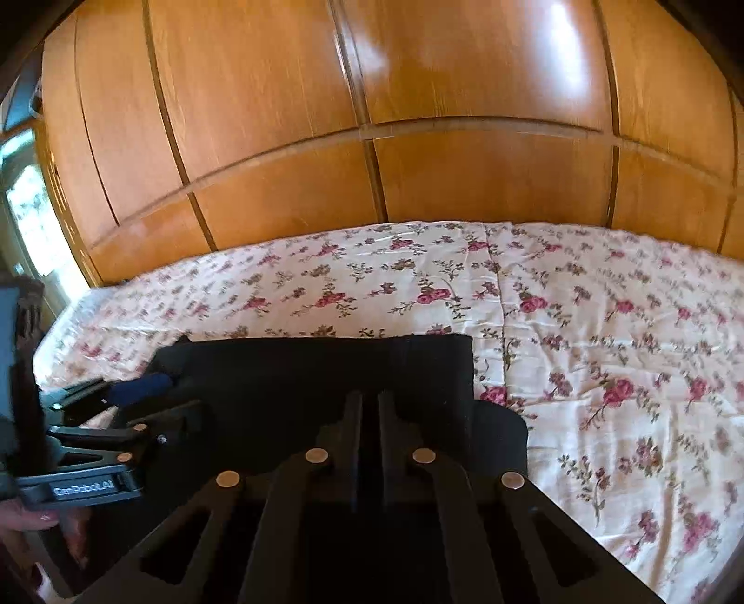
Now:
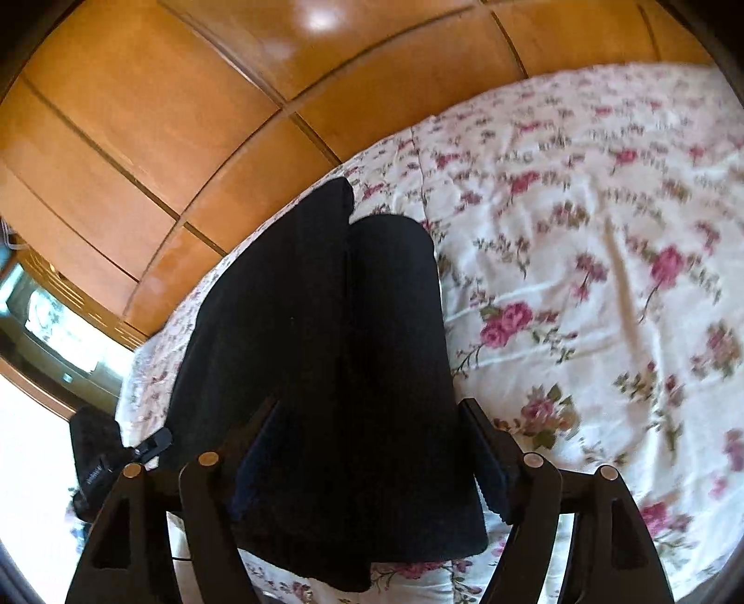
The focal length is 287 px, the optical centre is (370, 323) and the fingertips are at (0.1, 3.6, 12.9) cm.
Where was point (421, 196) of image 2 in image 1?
[502, 346]
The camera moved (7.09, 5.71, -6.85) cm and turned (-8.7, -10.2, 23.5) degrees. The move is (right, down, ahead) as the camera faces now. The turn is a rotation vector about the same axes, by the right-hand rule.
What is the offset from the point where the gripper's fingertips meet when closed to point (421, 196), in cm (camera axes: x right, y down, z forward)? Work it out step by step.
Match in image 1: (502, 346)
Lens distortion: small
Corrected for the turn = (502, 346) rotated by (8.7, 10.2, -23.5) degrees = (560, 231)
Shift in x = 560 − 421 = 139 px
Pixels from centre = 560 − 370 = 190 px
Depth = (focal length × move right − pixels from centre × move ahead) ÷ shift = (287 × 7.09 − 190 × (-6.85)) ÷ 139 = (2034.83 − (-1301.5)) ÷ 139 = 3336.33 ÷ 139 = 24.0 cm
Right of the camera ≈ 4.6 cm
Down from the camera ≈ -11.5 cm
From the fingertips = (right, down, depth) − fingertips = (4.6, -11.5, 24.0) − (0.1, 3.6, 12.9) = (4.5, -15.1, 11.1) cm
Between the fingers? no
